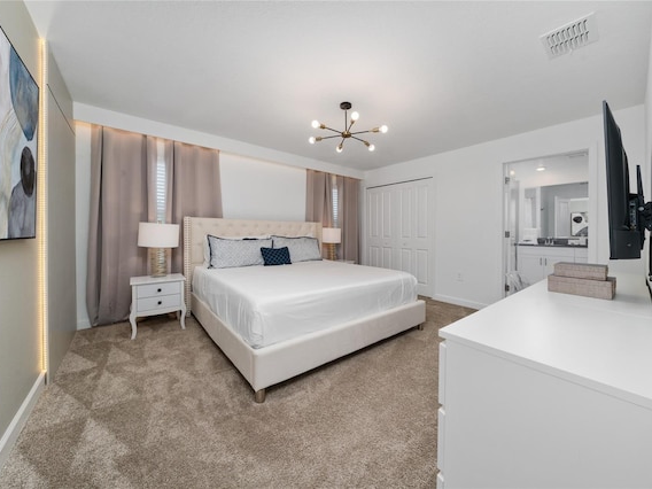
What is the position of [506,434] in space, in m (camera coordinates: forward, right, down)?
(0.78, 0.51, 0.54)

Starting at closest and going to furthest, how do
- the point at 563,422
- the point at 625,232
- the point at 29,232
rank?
1. the point at 563,422
2. the point at 625,232
3. the point at 29,232

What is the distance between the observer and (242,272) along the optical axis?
3035 mm

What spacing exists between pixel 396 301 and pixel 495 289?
1.93 m

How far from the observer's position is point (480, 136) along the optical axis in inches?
142

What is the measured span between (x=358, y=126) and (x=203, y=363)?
116 inches

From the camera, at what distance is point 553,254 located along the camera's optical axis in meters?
4.28

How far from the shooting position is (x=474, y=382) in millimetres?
844

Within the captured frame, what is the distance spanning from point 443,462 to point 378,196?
487cm

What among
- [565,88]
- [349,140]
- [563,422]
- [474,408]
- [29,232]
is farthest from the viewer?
[349,140]

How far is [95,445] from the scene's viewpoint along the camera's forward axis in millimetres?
1452

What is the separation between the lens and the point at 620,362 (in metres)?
0.71

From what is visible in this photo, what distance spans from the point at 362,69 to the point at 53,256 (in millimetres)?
2718

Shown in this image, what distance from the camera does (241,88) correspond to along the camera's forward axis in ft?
8.36

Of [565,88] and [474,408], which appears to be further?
[565,88]

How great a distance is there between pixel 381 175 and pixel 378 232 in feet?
3.63

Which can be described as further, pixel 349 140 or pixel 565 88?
pixel 349 140

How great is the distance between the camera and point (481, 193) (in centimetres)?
392

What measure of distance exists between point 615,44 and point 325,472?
123 inches

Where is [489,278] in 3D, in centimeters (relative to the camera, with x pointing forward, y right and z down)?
(385, 229, 47)

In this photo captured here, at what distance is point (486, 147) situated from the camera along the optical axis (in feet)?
12.7

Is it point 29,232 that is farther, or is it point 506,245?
point 506,245

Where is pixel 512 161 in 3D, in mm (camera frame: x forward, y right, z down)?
(3619, 2451, -1091)
